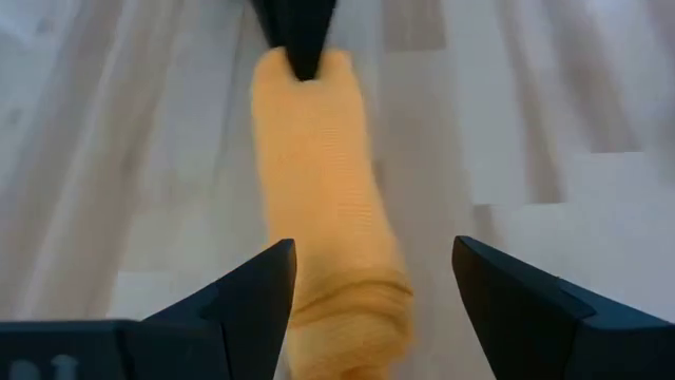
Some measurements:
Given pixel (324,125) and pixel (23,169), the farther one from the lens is pixel (23,169).
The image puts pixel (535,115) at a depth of 18.4 centimetres.
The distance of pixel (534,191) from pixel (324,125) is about 10.9 centimetres.
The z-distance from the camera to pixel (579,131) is 17.8 centimetres.
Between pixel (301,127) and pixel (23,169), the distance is 16.9 centimetres.
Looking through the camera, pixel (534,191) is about 16.8 centimetres away.
